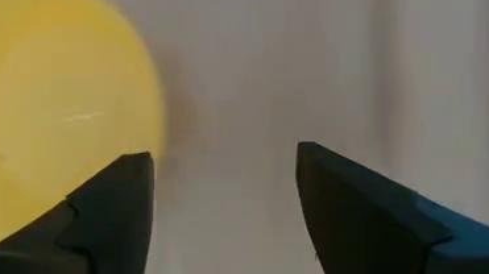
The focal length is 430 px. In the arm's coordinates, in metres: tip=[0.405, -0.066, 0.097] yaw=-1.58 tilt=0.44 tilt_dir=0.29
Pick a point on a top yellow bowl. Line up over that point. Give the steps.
Top yellow bowl: pixel (29, 99)
Going straight down, the gripper lands at: (231, 136)
Error right in the picture: about -0.107 m
Error up in the picture: about 0.020 m
Picture right, in the arm's axes = (cos(yaw), sin(yaw)) = (cos(-1.58), sin(-1.58)) = (-0.009, -1.000)
Picture up, in the arm's axes = (-sin(yaw), cos(yaw)) = (1.000, -0.009)
Move = error right * picture right + error up * picture up = -0.107 * (-0.009, -1.000) + 0.020 * (1.000, -0.009) = (0.021, 0.107) m
New position = tip + move = (0.405, -0.066) + (0.021, 0.107) = (0.426, 0.041) m
Distance to move = sqrt(0.021^2 + 0.107^2) = 0.109 m
Lined up before the move (within 0.02 m)? 0.109 >= 0.02, so no
